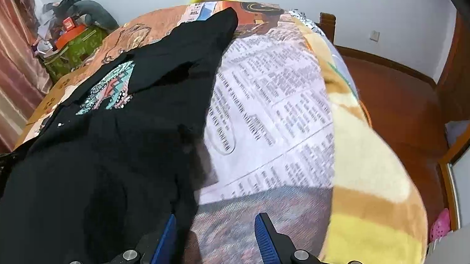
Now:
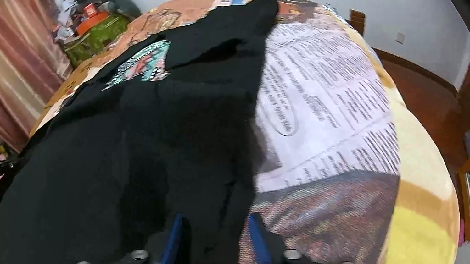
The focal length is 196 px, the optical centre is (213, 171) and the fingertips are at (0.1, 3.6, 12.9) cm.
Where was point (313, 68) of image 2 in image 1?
[256, 86]
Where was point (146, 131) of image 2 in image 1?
[109, 157]
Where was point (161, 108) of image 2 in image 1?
[121, 135]
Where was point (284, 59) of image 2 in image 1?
[230, 80]
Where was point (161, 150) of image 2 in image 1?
[122, 174]
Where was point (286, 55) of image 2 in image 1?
[232, 75]
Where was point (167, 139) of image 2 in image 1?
[126, 164]
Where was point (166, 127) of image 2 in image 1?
[124, 153]
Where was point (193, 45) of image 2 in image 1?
[153, 68]
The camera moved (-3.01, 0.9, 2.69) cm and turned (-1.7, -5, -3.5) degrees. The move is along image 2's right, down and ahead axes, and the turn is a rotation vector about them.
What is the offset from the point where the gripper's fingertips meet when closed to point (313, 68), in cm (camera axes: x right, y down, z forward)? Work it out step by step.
Match in image 1: (256, 86)
Lens distortion: too large to triangulate
Depth by eye ≈ 15.0 cm
Right of the camera ≈ 9.6 cm
Down from the camera ≈ -9.8 cm
Offset = (right, down, depth) - fingertips = (9.6, -9.8, 15.0) - (0.1, 3.6, 12.9) = (9.5, -13.4, 2.1) cm
Between the fingers? no
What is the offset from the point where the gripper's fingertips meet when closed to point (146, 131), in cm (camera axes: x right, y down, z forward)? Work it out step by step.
Match in image 1: (109, 157)
Lens distortion: too large to triangulate
Depth by eye ≈ 14.5 cm
Right of the camera ≈ -5.3 cm
Down from the camera ≈ -3.1 cm
Offset = (right, down, depth) - fingertips = (-5.3, -3.1, 14.5) - (0.1, 3.6, 12.9) = (-5.4, -6.7, 1.6) cm
Between the fingers? no
